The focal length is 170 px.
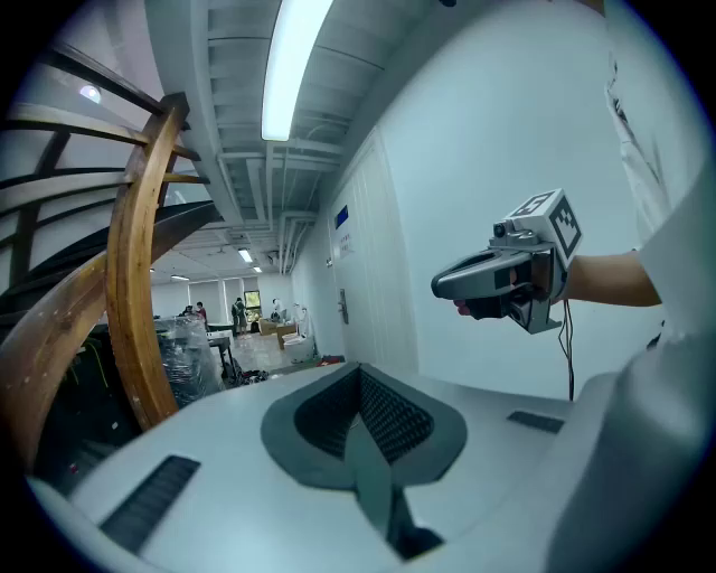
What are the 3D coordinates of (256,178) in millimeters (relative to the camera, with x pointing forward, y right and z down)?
(1376, -1012, -1035)

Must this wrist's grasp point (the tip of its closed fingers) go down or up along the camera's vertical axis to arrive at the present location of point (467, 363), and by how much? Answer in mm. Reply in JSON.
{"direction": "down", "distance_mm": 275}

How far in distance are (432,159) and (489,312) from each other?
72.1cm

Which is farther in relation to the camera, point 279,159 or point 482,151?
point 279,159

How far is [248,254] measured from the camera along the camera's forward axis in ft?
11.753

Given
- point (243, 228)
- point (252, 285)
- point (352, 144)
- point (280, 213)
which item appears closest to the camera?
point (352, 144)

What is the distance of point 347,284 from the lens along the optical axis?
156.5 cm

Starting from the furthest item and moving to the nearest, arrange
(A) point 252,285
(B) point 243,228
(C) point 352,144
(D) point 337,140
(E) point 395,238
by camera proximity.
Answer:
(A) point 252,285 → (B) point 243,228 → (D) point 337,140 → (C) point 352,144 → (E) point 395,238

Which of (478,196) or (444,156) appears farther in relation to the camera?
(444,156)

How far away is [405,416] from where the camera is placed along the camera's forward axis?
0.218 ft

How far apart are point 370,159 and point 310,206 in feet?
5.003

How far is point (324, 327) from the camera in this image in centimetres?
256.7

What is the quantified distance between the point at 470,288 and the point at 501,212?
49.0cm

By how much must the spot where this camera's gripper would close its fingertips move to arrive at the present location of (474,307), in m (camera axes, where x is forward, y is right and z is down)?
(0.080, 0.142, -0.021)

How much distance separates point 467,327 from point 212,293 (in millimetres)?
6766

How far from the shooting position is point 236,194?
1.856 metres

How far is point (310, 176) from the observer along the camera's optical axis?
5.705 feet

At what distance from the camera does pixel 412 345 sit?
0.856 m

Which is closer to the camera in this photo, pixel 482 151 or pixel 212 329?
pixel 482 151

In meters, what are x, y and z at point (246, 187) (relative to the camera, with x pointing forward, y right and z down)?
(1.789, -1.451, -1.233)

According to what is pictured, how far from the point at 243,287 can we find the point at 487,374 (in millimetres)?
6017

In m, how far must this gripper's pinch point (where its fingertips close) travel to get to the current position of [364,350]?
1.412

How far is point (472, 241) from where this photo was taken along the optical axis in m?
0.522

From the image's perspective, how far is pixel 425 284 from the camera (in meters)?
0.746

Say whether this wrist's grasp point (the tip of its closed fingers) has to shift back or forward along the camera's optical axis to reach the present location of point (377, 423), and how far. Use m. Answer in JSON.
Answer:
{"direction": "back", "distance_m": 0.027}

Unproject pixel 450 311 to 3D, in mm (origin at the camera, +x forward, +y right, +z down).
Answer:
(639, 380, 123)

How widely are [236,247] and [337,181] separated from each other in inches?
120.63
